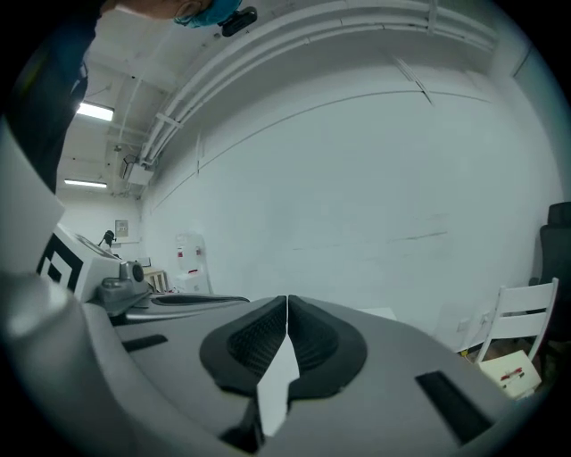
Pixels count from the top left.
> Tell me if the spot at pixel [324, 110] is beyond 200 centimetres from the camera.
no
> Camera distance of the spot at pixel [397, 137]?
around 61.3 centimetres
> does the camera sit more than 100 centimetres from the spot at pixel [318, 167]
no
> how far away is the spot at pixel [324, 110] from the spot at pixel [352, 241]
around 98.0 centimetres
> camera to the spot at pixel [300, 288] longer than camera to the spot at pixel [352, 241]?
yes
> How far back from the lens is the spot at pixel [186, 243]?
around 127.1 centimetres
